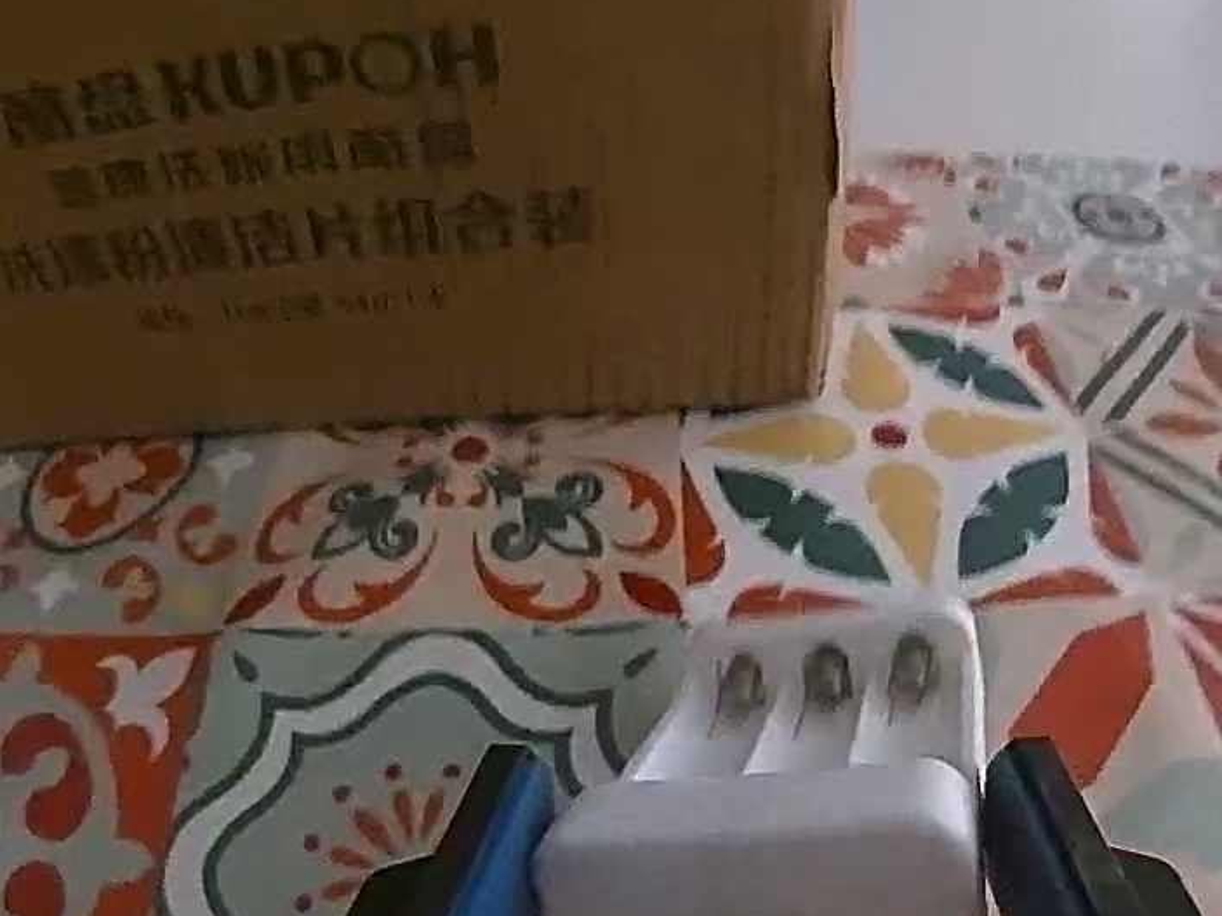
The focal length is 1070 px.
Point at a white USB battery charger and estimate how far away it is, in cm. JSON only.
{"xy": [793, 819], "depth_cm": 10.0}
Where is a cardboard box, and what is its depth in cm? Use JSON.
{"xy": [397, 59], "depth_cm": 16.7}
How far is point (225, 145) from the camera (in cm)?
17.3
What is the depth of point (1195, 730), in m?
0.177
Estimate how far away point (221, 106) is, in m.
0.167
